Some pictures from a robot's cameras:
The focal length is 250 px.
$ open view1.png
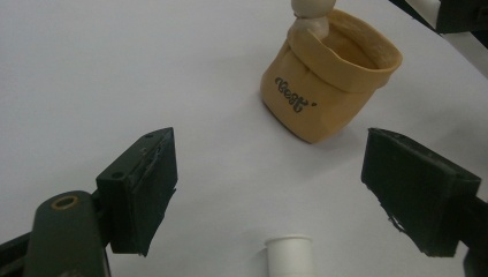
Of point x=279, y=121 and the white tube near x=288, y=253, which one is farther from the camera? point x=279, y=121
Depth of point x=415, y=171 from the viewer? 7.3 cm
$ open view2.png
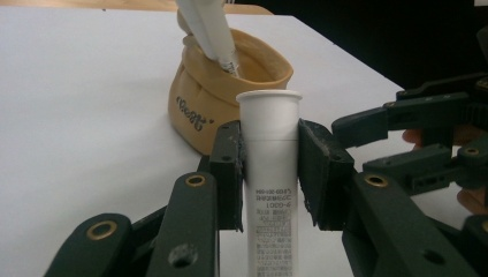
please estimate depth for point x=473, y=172 11.9 cm
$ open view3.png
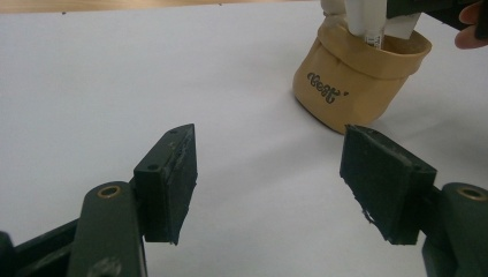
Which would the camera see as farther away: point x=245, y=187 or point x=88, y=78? point x=88, y=78
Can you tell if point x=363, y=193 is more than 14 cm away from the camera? no
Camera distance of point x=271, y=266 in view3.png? 13.6 cm
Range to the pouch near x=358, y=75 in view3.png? 17.6 cm
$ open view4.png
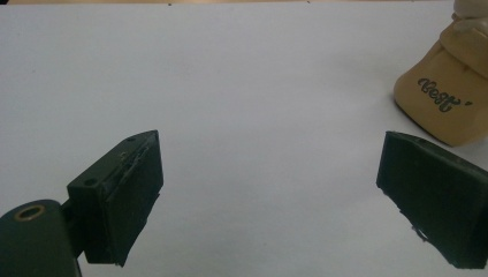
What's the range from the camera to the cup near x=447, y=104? 18.5 cm
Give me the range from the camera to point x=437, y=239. 7.3 cm
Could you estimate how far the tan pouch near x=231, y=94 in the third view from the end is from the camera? 15.5 cm
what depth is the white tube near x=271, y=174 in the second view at 9.6 cm
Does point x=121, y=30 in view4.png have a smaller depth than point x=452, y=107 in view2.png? no
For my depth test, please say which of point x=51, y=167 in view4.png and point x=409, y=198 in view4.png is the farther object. point x=51, y=167 in view4.png
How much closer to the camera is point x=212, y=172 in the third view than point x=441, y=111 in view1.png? 11.8 cm
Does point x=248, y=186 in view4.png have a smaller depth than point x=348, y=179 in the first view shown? yes
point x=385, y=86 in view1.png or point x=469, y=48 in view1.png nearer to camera point x=469, y=48 in view1.png
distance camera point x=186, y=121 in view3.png 20.1 cm
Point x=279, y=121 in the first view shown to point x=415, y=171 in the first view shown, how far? 14.6 cm
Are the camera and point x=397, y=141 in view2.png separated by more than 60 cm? no
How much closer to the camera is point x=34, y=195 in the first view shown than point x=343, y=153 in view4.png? 4.9 cm
